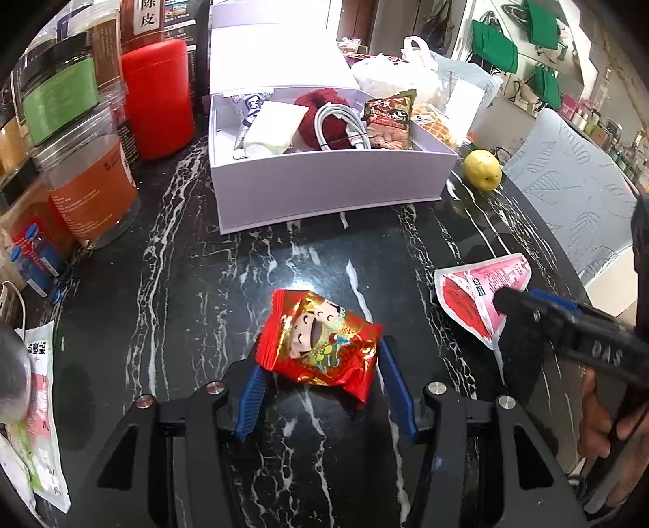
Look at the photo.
Estimate the distance between the camera and the point at (246, 383). Answer in mm.
Answer: 80 mm
Determine whether the point at (445, 347) is positioned farther from the camera than the point at (315, 231). Reply YES or NO.
Answer: NO
I want to know how far the point at (415, 203) is from the camera. Answer in mm.
Answer: 231 mm
What's the range from the camera to the point at (332, 323), in mm?
Answer: 107 mm
Tell me the distance between the camera and the point at (196, 403). Answer in mm.
Answer: 66 mm
